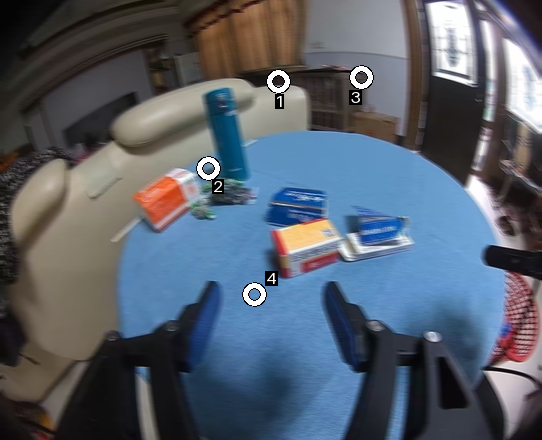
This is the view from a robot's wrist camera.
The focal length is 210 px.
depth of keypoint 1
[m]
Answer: 1.944
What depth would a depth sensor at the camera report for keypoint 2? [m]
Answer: 0.573
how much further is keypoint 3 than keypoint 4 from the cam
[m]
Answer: 1.439
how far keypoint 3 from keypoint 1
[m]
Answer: 0.964
